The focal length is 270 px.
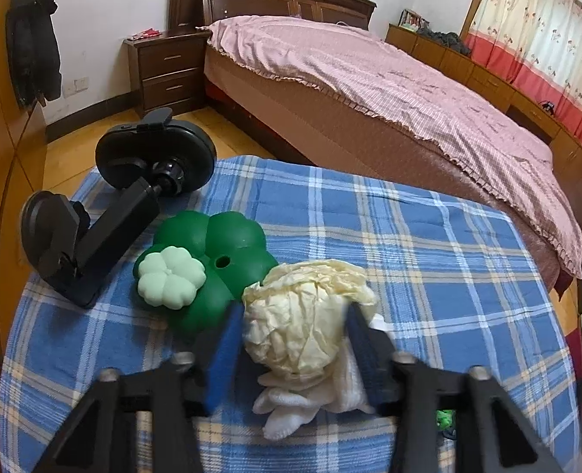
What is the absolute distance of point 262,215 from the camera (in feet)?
0.714

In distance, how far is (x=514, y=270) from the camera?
0.759 ft

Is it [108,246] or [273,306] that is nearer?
[273,306]

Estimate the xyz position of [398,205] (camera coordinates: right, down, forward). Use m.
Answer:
(0.113, -0.033, 0.261)

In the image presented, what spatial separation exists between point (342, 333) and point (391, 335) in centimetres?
7.7

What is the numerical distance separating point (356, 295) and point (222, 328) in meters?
0.065

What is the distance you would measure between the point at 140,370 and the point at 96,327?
0.144ft

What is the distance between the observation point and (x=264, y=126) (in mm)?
1147

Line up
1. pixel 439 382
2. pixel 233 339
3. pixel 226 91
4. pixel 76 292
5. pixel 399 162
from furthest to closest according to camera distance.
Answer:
pixel 226 91
pixel 399 162
pixel 76 292
pixel 233 339
pixel 439 382

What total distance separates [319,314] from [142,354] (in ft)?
0.362

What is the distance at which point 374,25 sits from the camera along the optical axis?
220.5cm

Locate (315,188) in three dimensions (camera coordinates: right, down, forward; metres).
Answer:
(0.023, -0.046, 0.252)

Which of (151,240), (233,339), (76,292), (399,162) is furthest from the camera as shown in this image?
(399,162)

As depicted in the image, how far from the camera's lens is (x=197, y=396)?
6.2 centimetres

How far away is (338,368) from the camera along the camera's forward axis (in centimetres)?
10.6

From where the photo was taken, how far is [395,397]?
0.062 metres

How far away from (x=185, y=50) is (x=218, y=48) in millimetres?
208

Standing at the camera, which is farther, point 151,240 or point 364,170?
point 364,170

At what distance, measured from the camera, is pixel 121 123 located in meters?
1.281

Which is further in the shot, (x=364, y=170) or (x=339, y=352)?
(x=364, y=170)

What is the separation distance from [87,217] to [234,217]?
0.115 meters

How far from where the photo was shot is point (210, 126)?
132.5 cm

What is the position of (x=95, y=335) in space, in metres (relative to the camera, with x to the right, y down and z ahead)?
(-0.128, 0.064, 0.129)
